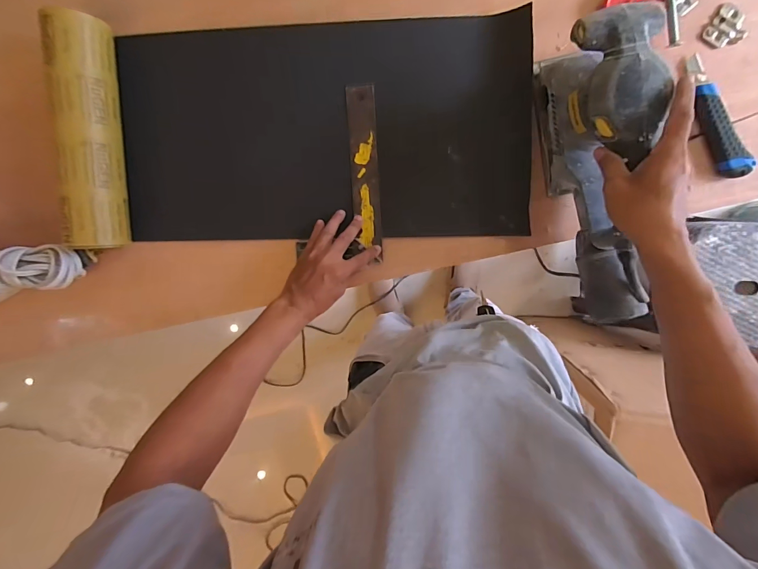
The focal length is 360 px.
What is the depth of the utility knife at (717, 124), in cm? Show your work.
Edge pixels: (687, 61), (748, 175)
Physical size parallel to the image plane ≈ 17.4 cm
Size in pixels = √((748 − 687)² + (175 − 61)²) = 129 px
Depth = focal length × physical size / size in pixels = 360 × 17.4 / 129 = 48.6 cm
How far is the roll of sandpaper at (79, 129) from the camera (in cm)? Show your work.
Edge pixels: (72, 9), (101, 249)
Physical size parallel to the image plane ≈ 33.4 cm
Size in pixels = √((101 − 72)² + (249 − 9)²) = 242 px
Depth = focal length × physical size / size in pixels = 360 × 33.4 / 242 = 49.7 cm
